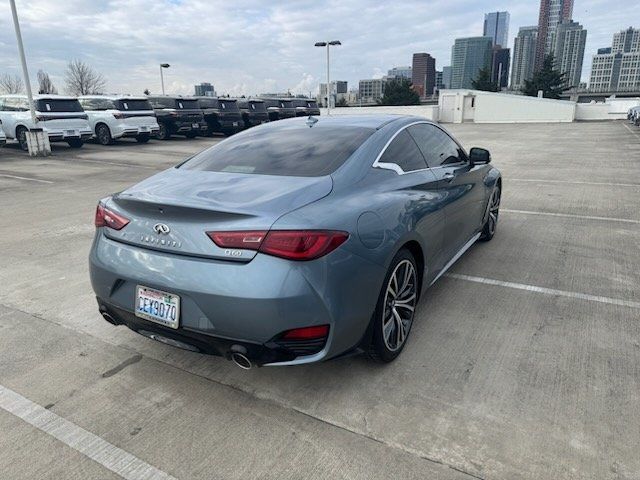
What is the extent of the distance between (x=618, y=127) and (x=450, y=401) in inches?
1299

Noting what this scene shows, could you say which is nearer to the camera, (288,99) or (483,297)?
(483,297)

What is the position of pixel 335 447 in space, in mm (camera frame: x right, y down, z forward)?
(73, 980, 2303)

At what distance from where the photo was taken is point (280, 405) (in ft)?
8.64

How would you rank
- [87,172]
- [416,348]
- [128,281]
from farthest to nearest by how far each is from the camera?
[87,172]
[416,348]
[128,281]

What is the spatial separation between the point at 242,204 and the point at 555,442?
189 centimetres

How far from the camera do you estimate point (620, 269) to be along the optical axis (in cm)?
462

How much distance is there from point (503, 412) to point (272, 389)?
1.25 metres

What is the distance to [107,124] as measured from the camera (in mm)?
17562

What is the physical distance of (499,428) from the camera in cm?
241

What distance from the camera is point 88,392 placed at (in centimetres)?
275

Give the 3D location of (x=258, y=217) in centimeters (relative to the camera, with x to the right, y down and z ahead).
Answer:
(-30, -11, 234)

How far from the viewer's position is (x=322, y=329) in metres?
2.37

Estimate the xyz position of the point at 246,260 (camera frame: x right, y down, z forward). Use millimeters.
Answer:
(-346, 96, 2293)

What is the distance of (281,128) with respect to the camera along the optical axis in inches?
152

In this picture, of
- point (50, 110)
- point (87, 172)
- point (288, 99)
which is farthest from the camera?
point (288, 99)

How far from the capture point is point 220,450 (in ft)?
7.53

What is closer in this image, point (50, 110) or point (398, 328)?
point (398, 328)

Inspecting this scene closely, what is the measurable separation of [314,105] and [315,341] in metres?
26.9

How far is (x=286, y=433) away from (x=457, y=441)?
0.83 meters

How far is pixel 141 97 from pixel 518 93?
220 ft

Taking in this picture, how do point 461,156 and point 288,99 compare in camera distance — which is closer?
point 461,156

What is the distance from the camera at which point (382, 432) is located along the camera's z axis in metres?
2.40
